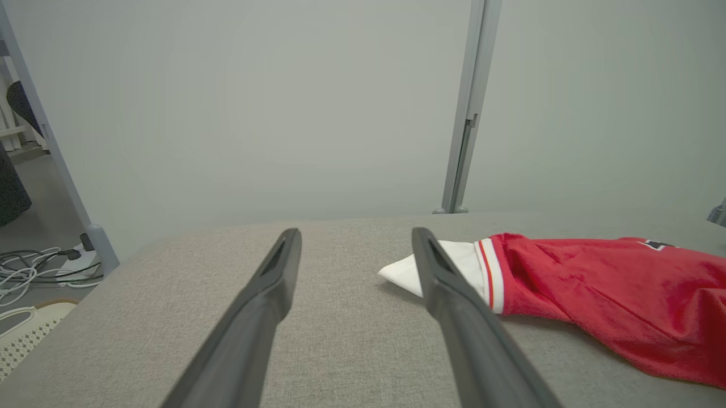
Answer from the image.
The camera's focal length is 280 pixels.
Tell me which of the point at (633, 314) and the point at (379, 159) is more distant from the lens. the point at (379, 159)
Does the point at (489, 90) appear deeper in the image than the point at (308, 334)? yes
How far away does the point at (381, 29) sit from the point where this was shot? around 605 mm
